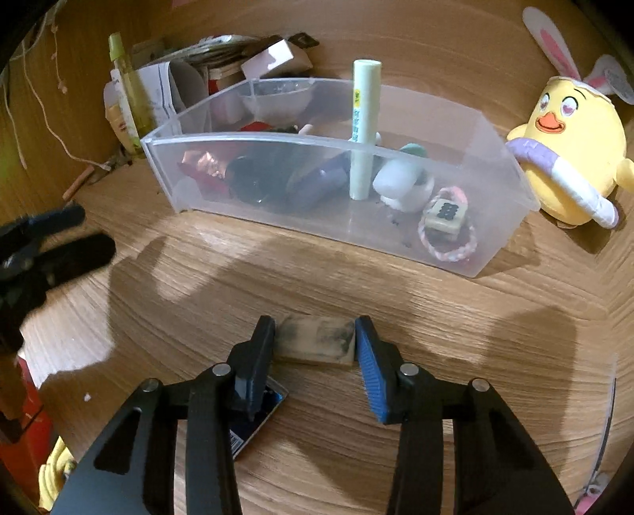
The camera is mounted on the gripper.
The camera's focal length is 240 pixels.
From the camera's viewpoint, is the spot at [220, 165] closer in than the spot at [322, 360]?
Answer: No.
For the spot at [467, 142] and the spot at [315, 214], whose distance to the camera is larger?
Answer: The spot at [467, 142].
depth of the spot at [418, 106]
Answer: 7.5 inches from the camera.
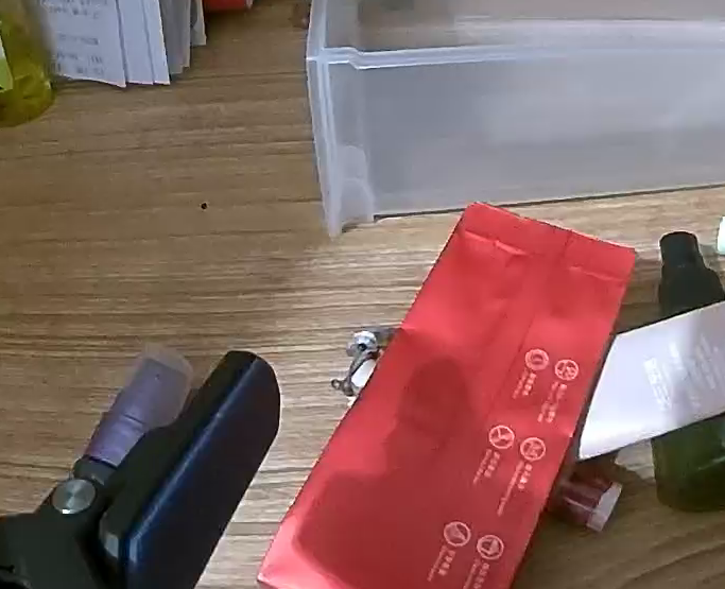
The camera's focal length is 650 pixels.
From the camera's viewpoint, is the spot at [165, 269] closer in than the spot at [326, 586]?
Answer: No.
For the spot at [436, 451] and the spot at [195, 114], whose distance to the camera is larger?
Answer: The spot at [195, 114].
depth of the spot at [83, 157]
Answer: 11.4 inches from the camera.
